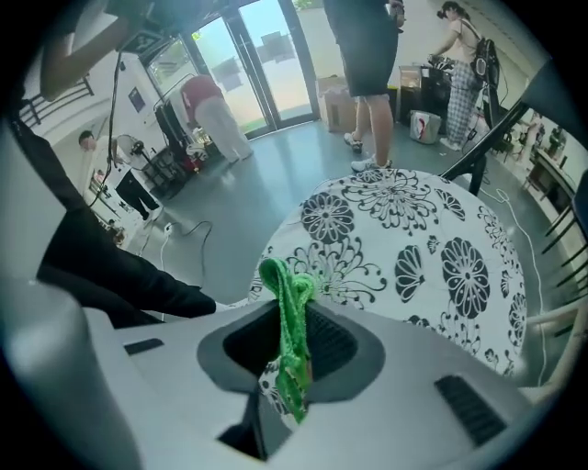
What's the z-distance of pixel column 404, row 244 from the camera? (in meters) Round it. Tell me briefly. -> The distance from the camera to pixel column 404, row 244 is 0.15 m.
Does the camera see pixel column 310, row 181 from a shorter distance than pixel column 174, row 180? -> yes
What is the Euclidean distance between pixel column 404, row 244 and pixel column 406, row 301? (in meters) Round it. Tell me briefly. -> The 3D distance between pixel column 404, row 244 and pixel column 406, row 301 comes to 0.07 m.
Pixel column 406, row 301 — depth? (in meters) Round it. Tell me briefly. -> Pixel column 406, row 301 has a depth from the camera of 0.11 m.
